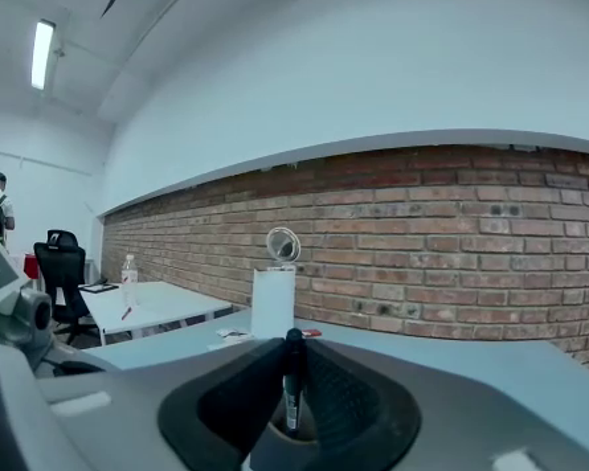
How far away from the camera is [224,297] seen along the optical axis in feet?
3.202

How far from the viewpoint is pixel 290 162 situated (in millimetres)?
815

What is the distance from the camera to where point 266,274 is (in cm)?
58.3

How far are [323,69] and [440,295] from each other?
94.4 centimetres

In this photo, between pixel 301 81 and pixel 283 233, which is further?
pixel 301 81

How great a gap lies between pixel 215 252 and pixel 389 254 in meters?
0.858

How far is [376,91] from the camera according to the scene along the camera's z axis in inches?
22.69

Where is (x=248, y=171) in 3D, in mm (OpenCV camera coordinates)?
(-221, -309, 926)

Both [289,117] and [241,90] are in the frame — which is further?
[241,90]

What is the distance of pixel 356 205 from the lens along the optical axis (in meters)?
0.711

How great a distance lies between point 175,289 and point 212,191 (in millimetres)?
659

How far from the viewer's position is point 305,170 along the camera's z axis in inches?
32.68

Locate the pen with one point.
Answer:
[293, 386]

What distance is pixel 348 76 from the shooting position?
24.73 inches

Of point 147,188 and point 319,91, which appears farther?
point 147,188

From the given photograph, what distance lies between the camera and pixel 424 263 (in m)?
0.578

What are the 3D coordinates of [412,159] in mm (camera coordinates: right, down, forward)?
(416, -273, 629)

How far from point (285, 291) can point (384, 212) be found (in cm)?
43.0
